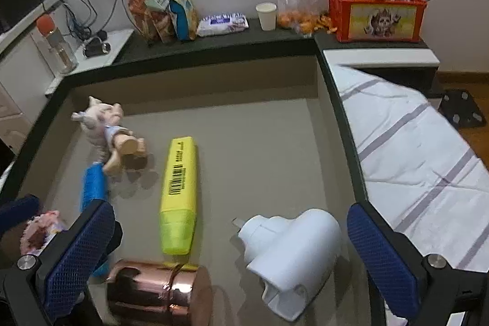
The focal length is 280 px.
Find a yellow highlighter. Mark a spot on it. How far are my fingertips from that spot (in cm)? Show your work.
Where the fingertips would meet: at (231, 201), depth ≈ 12.9 cm
Yellow highlighter: at (177, 214), depth ≈ 18.7 cm
Ahead = object depth − fingertip depth = 18.7 − 12.9 = 5.8 cm
Right of the fingertips ≈ -3.7 cm
Down from the fingertips ≈ 2.7 cm
Distance = √(ahead² + right² + down²) = √(5.8² + (-3.7)² + 2.7²) = 7.4 cm
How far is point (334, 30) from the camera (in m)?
0.918
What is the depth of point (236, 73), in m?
0.269
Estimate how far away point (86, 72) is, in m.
0.281
